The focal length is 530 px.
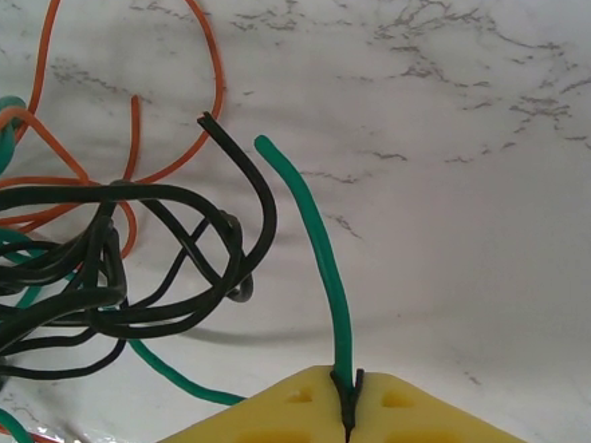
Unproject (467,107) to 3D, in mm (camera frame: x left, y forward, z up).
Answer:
(-44, 132, 29)

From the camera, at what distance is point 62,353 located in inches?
5.96

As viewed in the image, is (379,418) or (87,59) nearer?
(379,418)

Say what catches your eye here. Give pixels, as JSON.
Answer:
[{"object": "green cable", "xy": [324, 261]}, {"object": "black knot", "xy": [118, 276]}]

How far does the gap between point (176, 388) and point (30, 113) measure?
85 mm

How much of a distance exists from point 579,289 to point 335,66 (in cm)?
8.5

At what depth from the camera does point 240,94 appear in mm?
142

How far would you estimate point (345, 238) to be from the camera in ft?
0.453

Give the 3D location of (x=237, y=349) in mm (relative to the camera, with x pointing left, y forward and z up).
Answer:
(15, 144, -34)

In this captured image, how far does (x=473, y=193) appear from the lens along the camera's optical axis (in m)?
0.132

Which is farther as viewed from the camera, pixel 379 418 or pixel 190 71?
pixel 190 71

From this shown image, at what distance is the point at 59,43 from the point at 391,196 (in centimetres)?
10.0

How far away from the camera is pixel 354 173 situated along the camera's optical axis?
0.137 meters

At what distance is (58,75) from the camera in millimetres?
150

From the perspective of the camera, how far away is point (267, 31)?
0.140m

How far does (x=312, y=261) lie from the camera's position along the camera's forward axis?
139 millimetres

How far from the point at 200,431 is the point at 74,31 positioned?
121 mm
